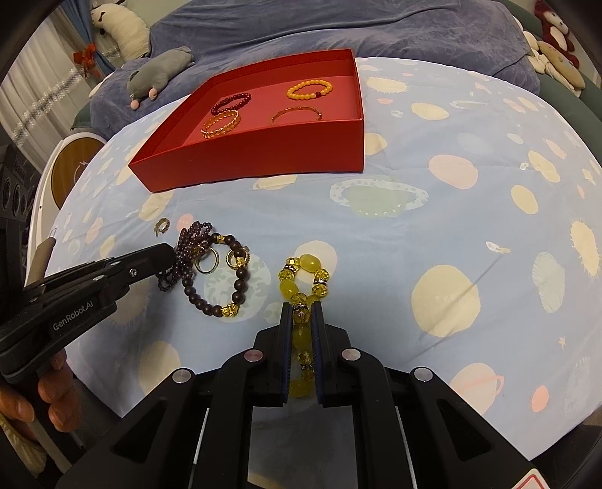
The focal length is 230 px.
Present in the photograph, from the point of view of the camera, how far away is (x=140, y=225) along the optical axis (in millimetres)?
211

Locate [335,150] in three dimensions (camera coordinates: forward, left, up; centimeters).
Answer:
(15.9, -2.4, 7.6)

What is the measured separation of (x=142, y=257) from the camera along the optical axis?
129 millimetres

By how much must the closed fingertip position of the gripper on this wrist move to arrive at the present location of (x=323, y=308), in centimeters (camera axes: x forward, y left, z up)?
(0.5, -1.1, 0.4)

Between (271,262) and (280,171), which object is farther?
(280,171)

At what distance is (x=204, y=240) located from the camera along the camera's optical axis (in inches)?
6.68

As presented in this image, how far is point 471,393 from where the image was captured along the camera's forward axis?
87 millimetres

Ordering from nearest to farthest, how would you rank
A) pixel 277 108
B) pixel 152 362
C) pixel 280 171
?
pixel 152 362 → pixel 280 171 → pixel 277 108

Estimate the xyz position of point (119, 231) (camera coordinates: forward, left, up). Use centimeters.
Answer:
(22.0, 22.3, 2.6)

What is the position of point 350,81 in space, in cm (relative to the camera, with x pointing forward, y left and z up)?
(26.7, -7.1, 25.0)

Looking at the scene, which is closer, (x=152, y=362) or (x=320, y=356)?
(x=320, y=356)

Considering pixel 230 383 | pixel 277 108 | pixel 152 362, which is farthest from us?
pixel 277 108

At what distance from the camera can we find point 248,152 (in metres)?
0.171

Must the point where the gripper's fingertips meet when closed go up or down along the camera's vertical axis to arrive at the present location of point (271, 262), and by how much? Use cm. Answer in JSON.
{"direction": "up", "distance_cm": 3.0}

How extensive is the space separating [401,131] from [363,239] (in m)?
0.134

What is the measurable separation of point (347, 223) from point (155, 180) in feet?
0.683

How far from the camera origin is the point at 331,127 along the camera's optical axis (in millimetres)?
141

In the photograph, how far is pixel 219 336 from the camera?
0.138 meters

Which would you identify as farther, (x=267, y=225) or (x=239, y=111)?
(x=239, y=111)

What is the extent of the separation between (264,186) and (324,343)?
0.146 metres

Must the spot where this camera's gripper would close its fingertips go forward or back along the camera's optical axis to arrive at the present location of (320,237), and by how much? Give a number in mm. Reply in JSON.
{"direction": "forward", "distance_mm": 28}

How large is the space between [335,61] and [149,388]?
445 mm

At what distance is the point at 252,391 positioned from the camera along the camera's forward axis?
64 mm

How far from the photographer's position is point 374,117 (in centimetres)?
21.2

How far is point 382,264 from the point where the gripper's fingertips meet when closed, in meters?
0.058

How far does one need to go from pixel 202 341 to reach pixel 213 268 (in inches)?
2.14

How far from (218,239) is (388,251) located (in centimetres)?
12.2
